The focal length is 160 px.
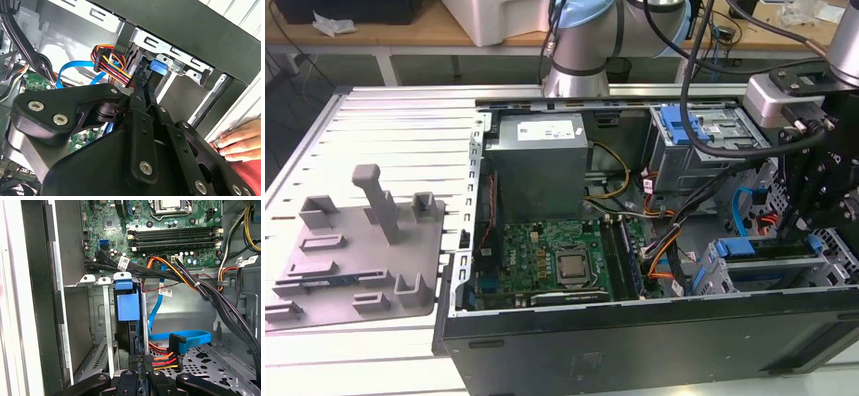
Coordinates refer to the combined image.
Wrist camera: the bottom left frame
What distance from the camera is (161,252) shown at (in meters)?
0.29

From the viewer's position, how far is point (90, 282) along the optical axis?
0.16 metres

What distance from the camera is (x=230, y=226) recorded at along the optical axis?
0.29 metres

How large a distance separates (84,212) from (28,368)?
0.34 m

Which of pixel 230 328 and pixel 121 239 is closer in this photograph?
pixel 230 328

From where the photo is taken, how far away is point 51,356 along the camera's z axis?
0.15 m

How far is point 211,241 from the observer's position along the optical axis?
27.4 centimetres

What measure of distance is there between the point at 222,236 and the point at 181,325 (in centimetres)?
18.3

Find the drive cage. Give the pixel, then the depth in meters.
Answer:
(96, 318), 0.323 meters

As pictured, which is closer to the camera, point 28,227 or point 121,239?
point 28,227

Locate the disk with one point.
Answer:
[131, 337]

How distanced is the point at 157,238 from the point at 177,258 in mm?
56

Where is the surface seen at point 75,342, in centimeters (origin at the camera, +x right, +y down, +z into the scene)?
(-7.7, 5.9, 22.6)

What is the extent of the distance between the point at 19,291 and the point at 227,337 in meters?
0.42

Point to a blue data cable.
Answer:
(192, 339)

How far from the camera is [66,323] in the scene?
0.16m

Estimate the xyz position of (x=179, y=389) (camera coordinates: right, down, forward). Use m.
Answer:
(0.031, 0.056, 0.100)

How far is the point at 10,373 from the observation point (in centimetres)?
34.8

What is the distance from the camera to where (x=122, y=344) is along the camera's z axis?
0.17 m

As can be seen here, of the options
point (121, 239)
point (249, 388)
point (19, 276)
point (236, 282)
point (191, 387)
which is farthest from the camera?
point (19, 276)
